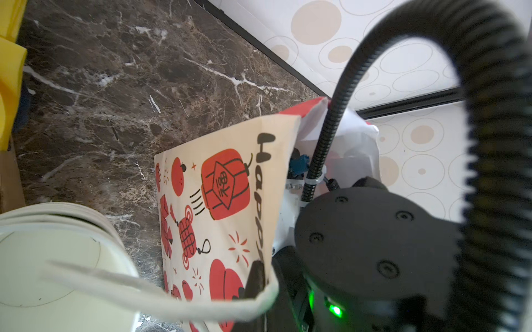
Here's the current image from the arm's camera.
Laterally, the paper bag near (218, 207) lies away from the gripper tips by 3.2 centimeters to the left.
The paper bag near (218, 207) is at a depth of 13.3 centimeters.
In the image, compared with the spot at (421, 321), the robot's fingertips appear higher.
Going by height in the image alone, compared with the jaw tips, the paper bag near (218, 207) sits higher.
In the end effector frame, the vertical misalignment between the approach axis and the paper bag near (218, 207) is 0.3 centimeters up.
